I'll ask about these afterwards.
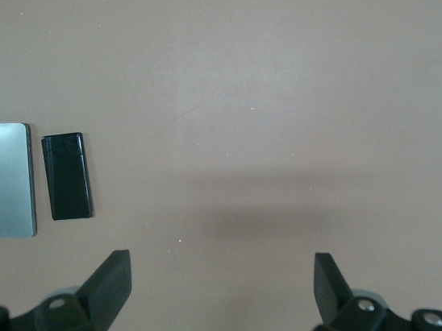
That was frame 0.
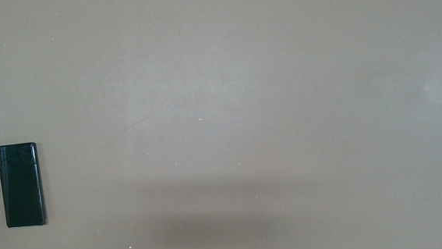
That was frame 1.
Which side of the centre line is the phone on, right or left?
Left.
